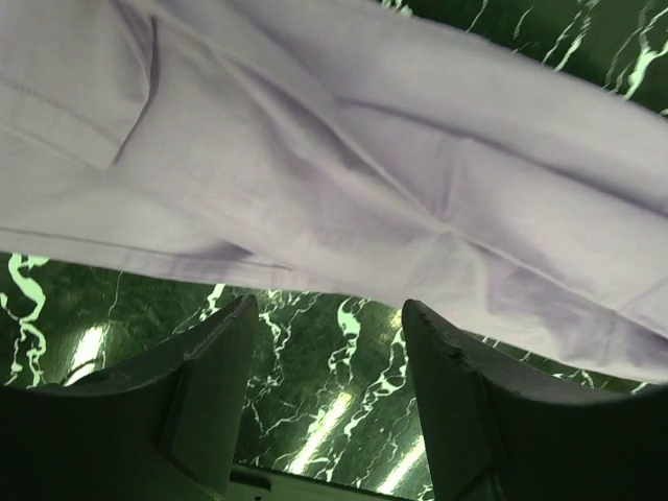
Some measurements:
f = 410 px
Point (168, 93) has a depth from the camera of 22.8 cm.
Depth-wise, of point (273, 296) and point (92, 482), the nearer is point (92, 482).
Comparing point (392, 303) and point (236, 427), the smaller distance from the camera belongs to point (236, 427).
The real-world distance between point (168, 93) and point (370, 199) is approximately 13.2 cm.
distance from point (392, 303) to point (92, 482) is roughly 24.8 cm
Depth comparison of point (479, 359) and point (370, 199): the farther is point (370, 199).
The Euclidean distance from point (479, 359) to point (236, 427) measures 7.7 cm.
